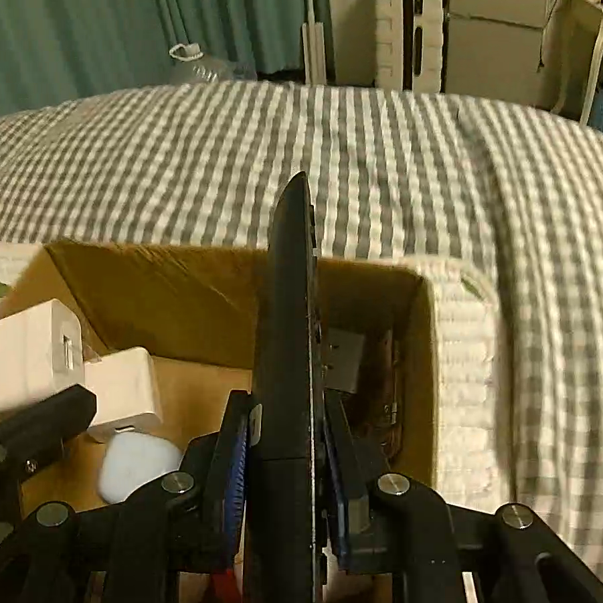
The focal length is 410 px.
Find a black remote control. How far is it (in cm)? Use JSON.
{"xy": [289, 381], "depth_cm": 10.4}
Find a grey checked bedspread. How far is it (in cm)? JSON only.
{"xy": [352, 148], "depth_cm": 37.1}
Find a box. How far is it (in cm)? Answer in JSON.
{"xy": [164, 277], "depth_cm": 22.4}
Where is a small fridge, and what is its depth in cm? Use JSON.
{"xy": [491, 29], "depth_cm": 122.1}
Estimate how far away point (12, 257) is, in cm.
36.6
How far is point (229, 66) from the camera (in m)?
1.518
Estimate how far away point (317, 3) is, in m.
1.679
